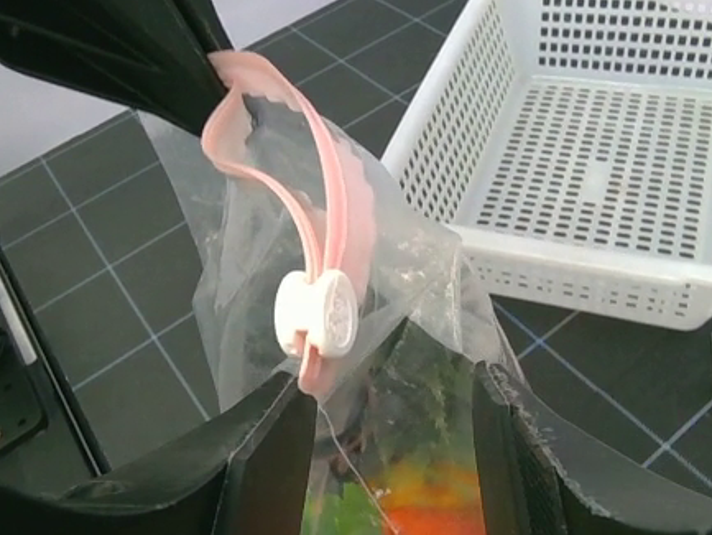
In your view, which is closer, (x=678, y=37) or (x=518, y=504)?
(x=518, y=504)

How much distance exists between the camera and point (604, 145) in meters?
0.56

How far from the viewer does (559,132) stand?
0.58 metres

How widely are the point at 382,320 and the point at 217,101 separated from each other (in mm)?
92

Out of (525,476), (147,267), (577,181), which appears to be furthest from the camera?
(147,267)

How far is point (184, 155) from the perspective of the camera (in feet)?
0.74

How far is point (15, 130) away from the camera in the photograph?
0.76m

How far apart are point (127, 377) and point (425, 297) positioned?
1.324 feet

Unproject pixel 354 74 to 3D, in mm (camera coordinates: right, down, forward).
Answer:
(-1, -208, 712)

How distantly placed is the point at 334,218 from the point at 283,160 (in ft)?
0.14

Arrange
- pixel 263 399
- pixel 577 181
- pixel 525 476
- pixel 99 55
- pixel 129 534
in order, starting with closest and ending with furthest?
1. pixel 129 534
2. pixel 525 476
3. pixel 263 399
4. pixel 99 55
5. pixel 577 181

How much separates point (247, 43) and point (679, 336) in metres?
0.63

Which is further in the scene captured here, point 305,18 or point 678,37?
point 305,18

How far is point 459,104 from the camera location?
52.5cm

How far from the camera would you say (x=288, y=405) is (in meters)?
0.11

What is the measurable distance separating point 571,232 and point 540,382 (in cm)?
13.6

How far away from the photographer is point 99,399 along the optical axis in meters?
0.49

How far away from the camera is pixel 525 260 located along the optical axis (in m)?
0.37

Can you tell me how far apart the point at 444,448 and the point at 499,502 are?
0.05 metres

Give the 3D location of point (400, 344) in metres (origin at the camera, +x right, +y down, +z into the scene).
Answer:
(0.011, 0.019, 0.156)

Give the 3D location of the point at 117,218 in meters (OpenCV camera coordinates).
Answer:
(-0.226, -0.046, 0.632)

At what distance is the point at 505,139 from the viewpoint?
586 millimetres

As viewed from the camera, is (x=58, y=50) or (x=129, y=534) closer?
(x=129, y=534)
